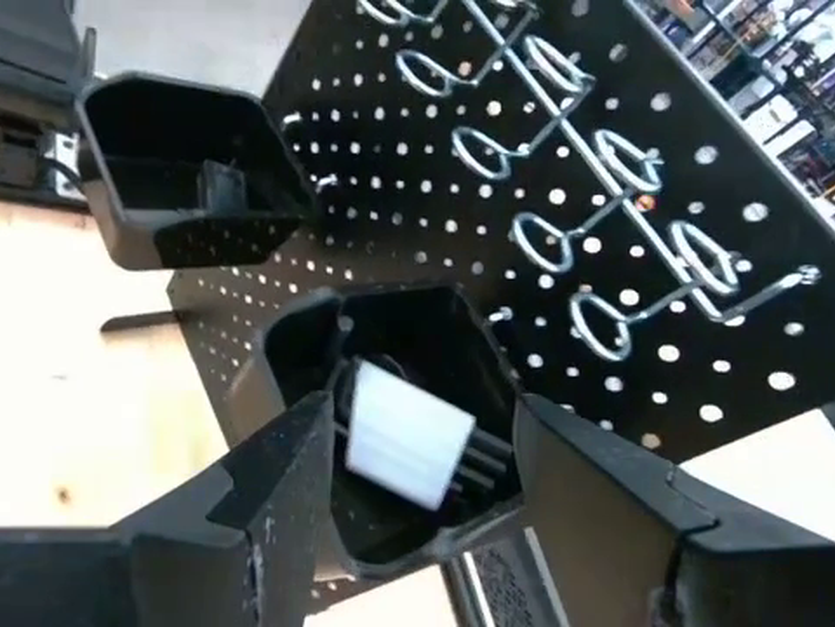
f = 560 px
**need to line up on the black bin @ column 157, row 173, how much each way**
Slide 153 mm to the left and 15 mm up.

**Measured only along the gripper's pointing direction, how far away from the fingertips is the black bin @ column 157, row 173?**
About 277 mm along the axis.

